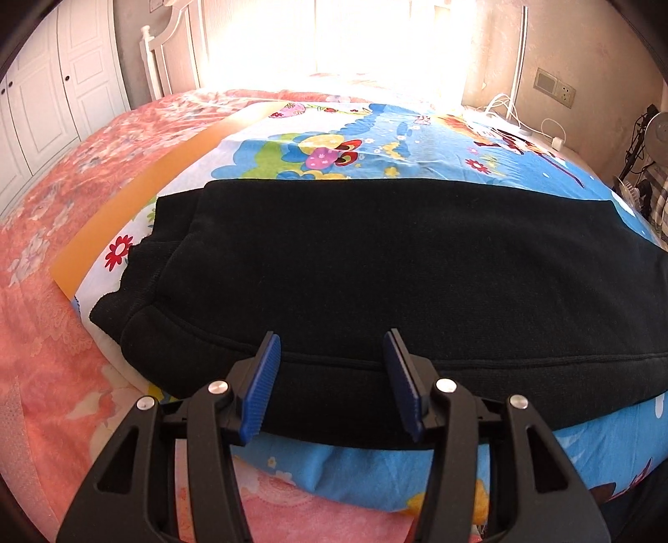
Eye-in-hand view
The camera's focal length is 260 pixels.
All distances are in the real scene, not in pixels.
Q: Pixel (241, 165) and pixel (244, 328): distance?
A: Approximately 241 mm.
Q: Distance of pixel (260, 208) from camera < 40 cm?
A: yes
